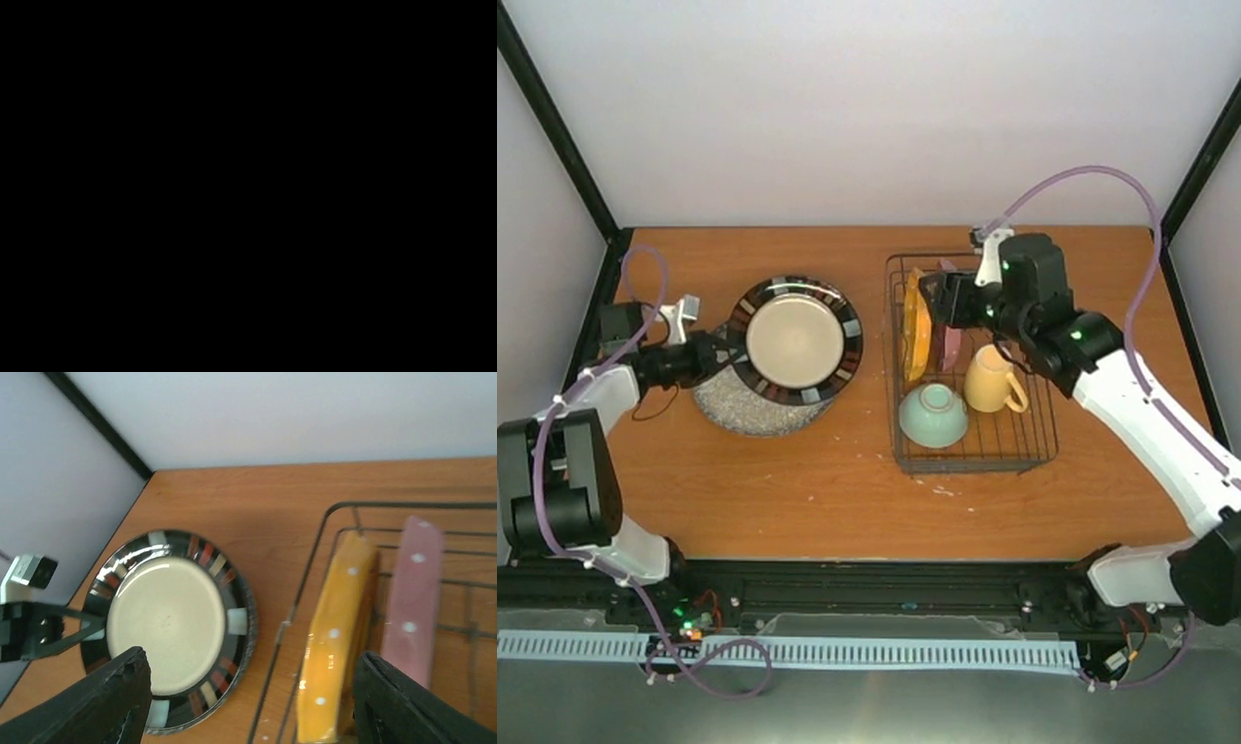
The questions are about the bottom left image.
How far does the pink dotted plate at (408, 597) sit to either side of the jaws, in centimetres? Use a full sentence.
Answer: For the fingers to line up with the pink dotted plate at (408, 597), the hand should shift 9.6 cm right.
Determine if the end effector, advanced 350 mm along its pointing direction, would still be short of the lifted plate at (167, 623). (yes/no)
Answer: No
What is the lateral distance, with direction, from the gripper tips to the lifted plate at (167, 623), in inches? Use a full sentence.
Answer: Laterally, the lifted plate at (167, 623) lies away from the gripper tips by 4.0 in left.
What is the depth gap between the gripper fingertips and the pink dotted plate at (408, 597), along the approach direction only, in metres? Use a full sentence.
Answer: The gripper's remaining advance to be level with the pink dotted plate at (408, 597) is 0.086 m.
